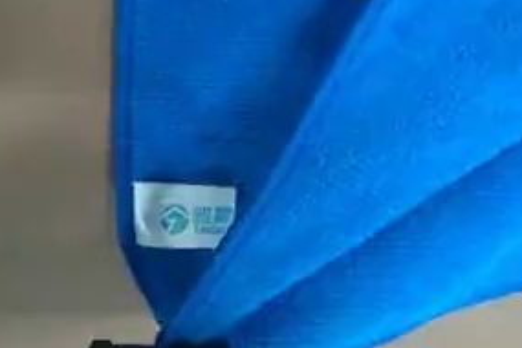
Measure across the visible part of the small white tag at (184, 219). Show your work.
Physical size ≈ 2.2 cm
Edge pixels: (184, 184), (184, 248)
Size in the image = 248 - 184 = 64 px
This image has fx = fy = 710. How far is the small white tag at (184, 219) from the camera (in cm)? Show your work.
Distance = focal length × physical size / size in the image = 710 × 2.2 / 64 = 24.4 cm
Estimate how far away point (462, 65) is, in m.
0.225
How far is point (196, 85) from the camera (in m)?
0.222
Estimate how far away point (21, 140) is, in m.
0.223
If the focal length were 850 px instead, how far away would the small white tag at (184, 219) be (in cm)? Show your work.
Distance = focal length × physical size / size in the image = 850 × 2.2 / 64 = 29.2 cm
